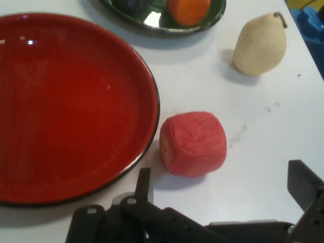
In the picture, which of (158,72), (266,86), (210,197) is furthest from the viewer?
(266,86)

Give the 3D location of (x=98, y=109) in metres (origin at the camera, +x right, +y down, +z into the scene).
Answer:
(-0.075, -0.014, 0.360)

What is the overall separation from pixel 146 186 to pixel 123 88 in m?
0.25

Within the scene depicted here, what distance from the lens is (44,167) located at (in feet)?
1.00

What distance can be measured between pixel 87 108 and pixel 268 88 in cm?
27.2

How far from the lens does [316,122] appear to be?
1.485 ft

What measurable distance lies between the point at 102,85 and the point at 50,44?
82mm

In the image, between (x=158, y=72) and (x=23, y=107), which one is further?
(x=158, y=72)

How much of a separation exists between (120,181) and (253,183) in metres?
0.16

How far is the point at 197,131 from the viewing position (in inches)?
12.15

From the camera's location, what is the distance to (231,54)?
0.49m

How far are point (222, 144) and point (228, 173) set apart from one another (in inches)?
2.88

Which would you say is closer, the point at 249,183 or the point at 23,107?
the point at 23,107

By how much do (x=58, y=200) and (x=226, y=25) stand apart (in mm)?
401

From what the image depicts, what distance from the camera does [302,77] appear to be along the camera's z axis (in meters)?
0.50

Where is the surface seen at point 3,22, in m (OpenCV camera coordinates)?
(-0.179, -0.111, 0.348)

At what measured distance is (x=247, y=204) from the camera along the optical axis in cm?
35.1

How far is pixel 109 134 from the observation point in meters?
0.34

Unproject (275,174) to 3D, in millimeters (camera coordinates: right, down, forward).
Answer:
(141, 67, 383)

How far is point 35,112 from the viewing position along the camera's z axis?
33.7 cm

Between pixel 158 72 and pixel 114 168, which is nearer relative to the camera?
pixel 114 168

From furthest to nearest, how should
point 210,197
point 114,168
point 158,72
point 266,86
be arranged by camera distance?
point 266,86 → point 158,72 → point 210,197 → point 114,168

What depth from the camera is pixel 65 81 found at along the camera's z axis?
1.208ft
